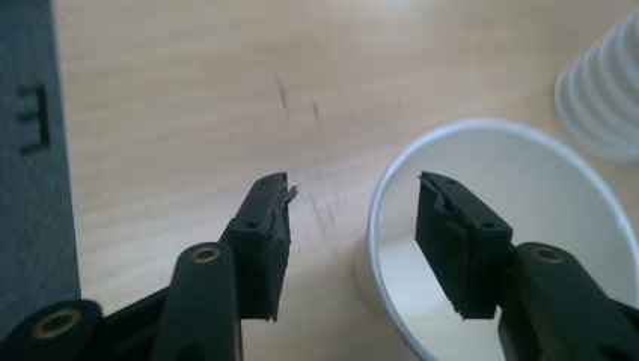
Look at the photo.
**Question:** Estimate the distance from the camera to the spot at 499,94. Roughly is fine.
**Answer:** 253 millimetres.

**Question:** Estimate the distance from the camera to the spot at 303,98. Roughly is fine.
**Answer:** 241 millimetres.

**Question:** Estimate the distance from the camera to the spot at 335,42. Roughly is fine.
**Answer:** 259 millimetres.

